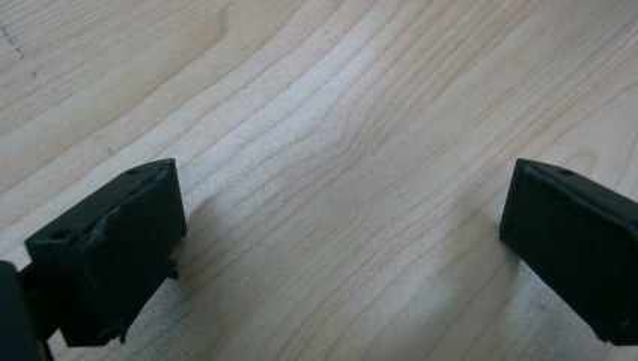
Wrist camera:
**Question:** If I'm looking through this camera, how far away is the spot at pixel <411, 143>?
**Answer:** 10.7 centimetres

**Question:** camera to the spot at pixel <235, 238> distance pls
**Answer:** 9.4 centimetres

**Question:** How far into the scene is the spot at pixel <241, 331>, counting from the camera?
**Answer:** 8.5 centimetres

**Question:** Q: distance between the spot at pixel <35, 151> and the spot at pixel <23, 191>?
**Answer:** 1.4 centimetres

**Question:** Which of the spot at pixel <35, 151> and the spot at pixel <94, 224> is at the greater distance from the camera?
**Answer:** the spot at pixel <35, 151>

